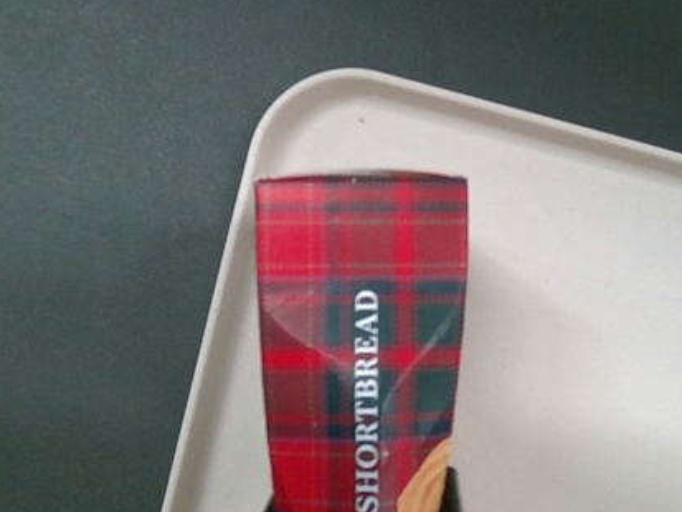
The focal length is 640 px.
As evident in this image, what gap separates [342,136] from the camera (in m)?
0.222

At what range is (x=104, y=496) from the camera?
0.721 feet

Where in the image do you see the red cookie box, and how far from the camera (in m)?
(360,379), 0.113 m

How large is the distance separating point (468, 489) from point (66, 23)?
208mm

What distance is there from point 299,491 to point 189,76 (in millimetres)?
157

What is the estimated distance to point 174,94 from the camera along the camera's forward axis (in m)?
0.226

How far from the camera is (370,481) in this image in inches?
4.47

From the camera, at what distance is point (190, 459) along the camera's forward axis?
217 mm

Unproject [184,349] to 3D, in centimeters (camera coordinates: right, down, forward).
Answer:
(-5.2, 3.2, 22.2)

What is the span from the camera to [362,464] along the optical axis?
113mm

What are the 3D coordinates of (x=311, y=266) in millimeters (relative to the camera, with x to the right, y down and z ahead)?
(-5, 2, 114)

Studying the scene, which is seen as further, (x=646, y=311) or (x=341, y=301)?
(x=646, y=311)

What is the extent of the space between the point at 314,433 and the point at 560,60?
168 mm

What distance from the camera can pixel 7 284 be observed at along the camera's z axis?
0.225 m

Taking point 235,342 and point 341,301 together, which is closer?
point 341,301

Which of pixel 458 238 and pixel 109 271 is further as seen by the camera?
pixel 109 271

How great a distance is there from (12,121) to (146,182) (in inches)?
1.88

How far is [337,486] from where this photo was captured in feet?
0.375
